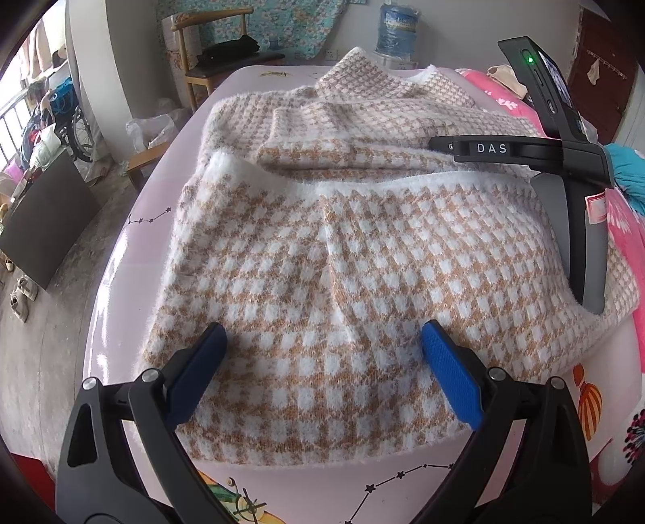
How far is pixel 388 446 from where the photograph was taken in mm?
79

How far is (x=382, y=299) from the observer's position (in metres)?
0.119

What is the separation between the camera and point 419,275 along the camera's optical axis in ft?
0.415

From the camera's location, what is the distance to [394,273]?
12.8cm

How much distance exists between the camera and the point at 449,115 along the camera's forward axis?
0.703 feet

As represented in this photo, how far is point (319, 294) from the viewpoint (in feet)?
0.402

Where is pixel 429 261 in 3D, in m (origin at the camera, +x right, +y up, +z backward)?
(0.059, -0.002, -0.131)

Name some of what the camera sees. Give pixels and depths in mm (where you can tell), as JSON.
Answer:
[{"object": "pink table", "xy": [116, 290], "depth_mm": 140}, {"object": "fuzzy tan-and-white checked sweater", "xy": [362, 258], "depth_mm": 135}, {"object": "dark board", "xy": [44, 218]}]

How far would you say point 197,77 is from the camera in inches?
29.57

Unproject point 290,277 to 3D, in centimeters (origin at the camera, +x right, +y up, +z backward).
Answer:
(-1.8, -1.0, -12.8)

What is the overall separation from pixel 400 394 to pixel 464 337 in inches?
1.64

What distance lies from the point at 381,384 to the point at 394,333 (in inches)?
1.01

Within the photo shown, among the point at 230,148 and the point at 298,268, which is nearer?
the point at 298,268

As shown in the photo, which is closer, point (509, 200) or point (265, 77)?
point (509, 200)

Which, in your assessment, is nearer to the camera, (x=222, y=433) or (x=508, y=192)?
(x=222, y=433)

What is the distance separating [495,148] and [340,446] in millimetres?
200

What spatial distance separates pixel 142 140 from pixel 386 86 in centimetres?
127.1

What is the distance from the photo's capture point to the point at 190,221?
0.142 meters
